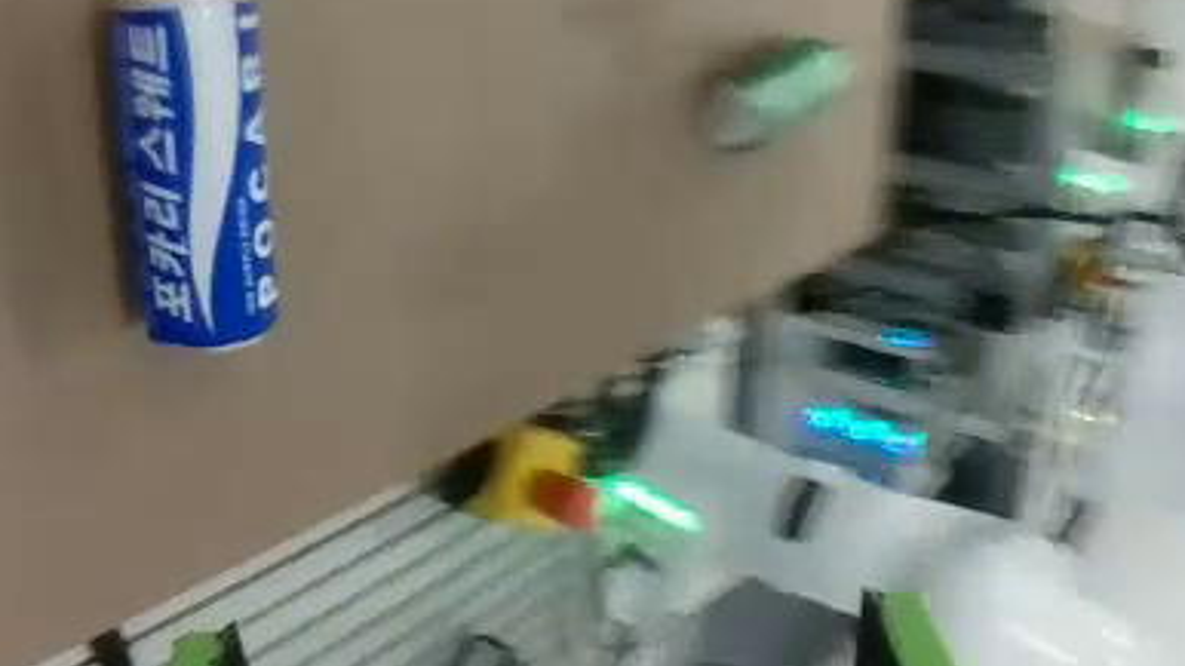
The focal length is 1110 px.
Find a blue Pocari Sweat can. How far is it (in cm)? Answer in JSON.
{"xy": [185, 38], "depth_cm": 36.0}
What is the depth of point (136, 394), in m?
0.438
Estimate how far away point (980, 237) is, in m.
2.648
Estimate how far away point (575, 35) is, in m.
0.594
